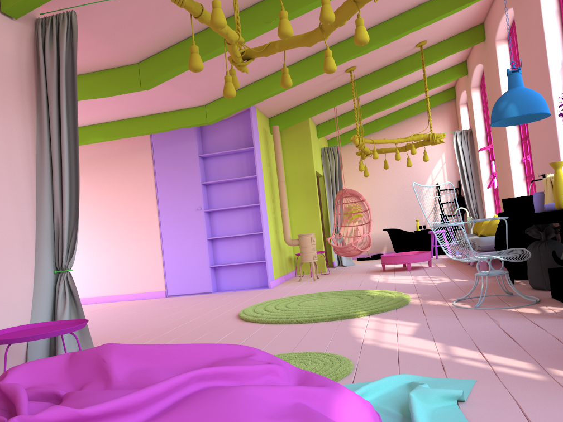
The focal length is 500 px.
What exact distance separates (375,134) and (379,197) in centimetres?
167

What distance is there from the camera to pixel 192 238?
8346 mm

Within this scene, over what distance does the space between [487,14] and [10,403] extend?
348 inches

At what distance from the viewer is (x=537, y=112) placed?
4488 millimetres

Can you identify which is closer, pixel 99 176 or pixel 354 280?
pixel 354 280

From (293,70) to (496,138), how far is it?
3882 millimetres

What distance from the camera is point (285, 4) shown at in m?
5.20

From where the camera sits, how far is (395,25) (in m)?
6.94

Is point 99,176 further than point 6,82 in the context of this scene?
Yes

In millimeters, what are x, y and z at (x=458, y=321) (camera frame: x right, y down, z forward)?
(1448, 901, 4037)

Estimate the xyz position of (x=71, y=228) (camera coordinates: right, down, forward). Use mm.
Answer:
(-1629, 132, 3830)

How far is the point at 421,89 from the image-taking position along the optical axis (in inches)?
424

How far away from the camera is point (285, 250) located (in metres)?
9.47

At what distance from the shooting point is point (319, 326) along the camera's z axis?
443cm

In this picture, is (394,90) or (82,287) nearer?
(82,287)

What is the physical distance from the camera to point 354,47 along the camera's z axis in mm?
7054

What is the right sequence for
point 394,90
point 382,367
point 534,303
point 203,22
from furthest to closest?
point 394,90, point 534,303, point 203,22, point 382,367

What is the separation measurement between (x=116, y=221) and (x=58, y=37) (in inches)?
201

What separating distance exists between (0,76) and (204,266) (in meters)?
5.19

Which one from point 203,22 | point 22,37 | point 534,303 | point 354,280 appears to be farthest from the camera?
point 354,280

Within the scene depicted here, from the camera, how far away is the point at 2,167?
11.2 ft

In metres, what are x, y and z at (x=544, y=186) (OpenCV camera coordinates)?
(2.58, -0.24, 4.86)

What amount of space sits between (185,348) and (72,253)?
2261mm
